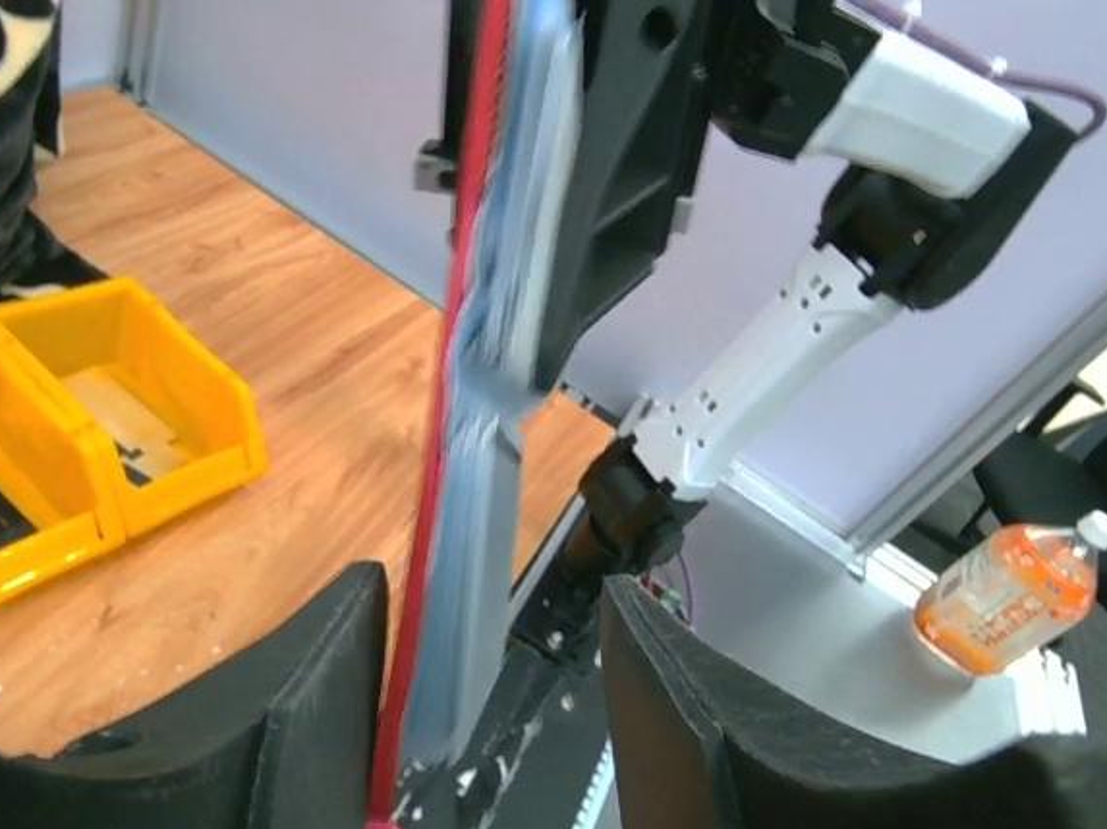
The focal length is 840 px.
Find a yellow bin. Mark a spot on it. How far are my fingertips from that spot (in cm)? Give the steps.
Where the fingertips would meet: at (491, 576), depth: about 14.9 cm
Yellow bin: at (103, 329), depth: about 63.1 cm
Forward = object depth - fingertip depth = 63.1 - 14.9 = 48.2 cm
Right of the fingertips: about -29.8 cm
Down from the fingertips: about -12.7 cm
Straight-line distance = sqrt(forward^2 + right^2 + down^2) = sqrt(48.2^2 + (-29.8)^2 + (-12.7)^2) = 58.1 cm
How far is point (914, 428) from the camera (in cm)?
84.2
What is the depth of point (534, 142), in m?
0.164
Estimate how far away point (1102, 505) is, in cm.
227.3
